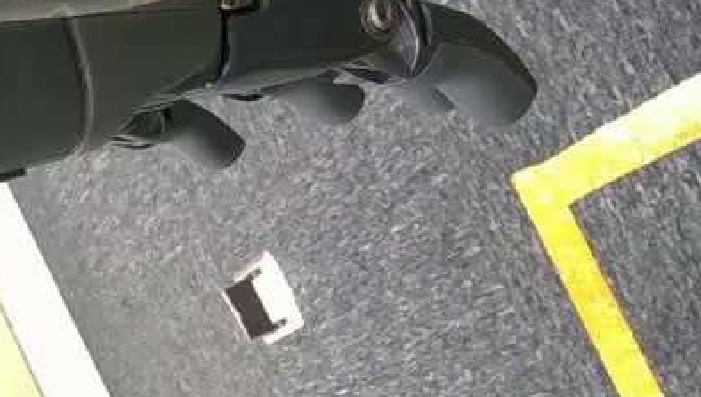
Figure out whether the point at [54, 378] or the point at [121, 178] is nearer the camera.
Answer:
The point at [121, 178]
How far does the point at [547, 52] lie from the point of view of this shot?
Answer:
69.4 cm
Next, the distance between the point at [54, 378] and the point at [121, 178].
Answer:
54.9 cm
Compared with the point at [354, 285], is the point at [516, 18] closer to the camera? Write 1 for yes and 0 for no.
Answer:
1
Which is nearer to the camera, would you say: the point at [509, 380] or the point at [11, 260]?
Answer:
The point at [509, 380]
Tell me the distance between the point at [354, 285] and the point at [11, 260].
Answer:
95.0 cm
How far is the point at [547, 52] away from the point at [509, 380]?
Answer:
33.6 cm
